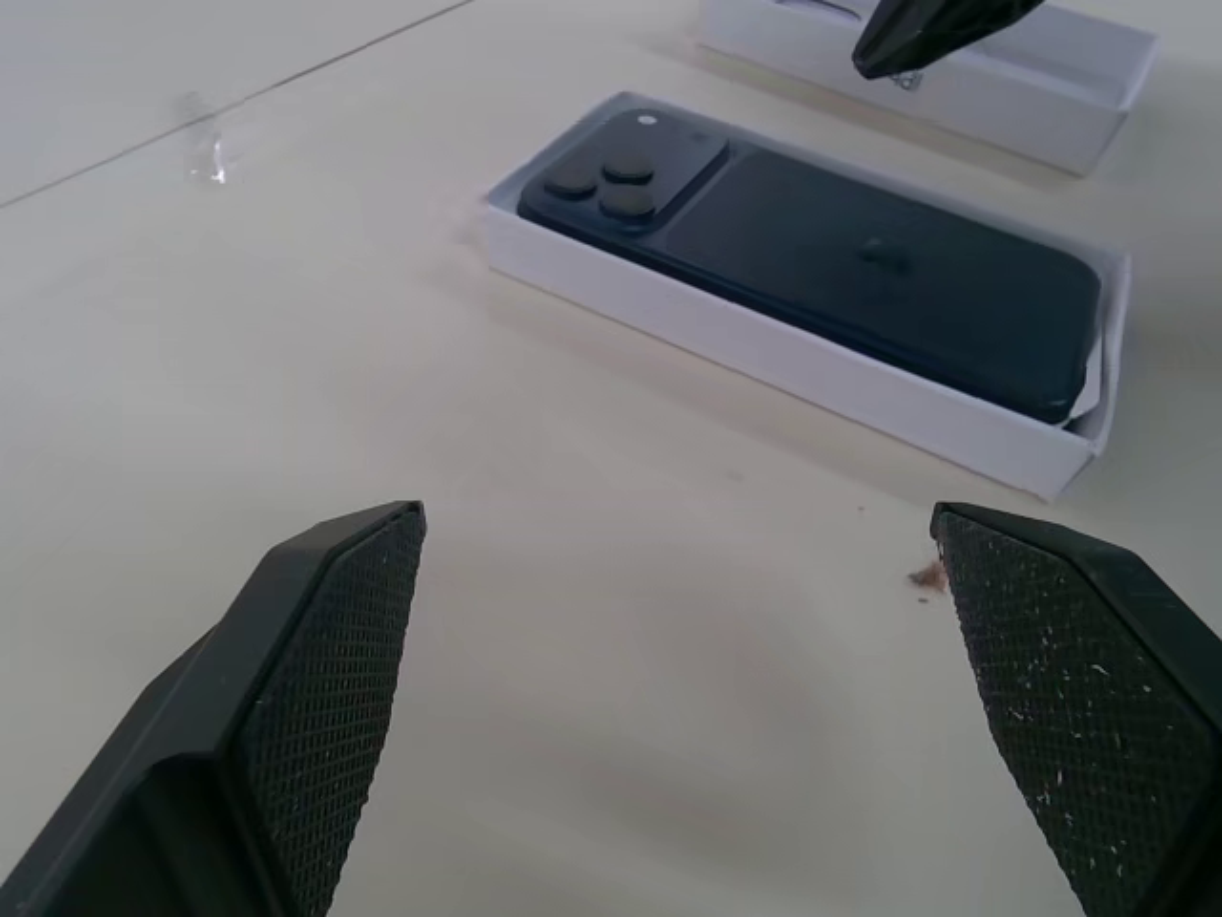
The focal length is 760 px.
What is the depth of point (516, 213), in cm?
22.7
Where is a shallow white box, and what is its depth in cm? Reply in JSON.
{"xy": [774, 348], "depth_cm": 20.2}
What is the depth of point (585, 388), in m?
0.205
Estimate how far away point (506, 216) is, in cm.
21.8
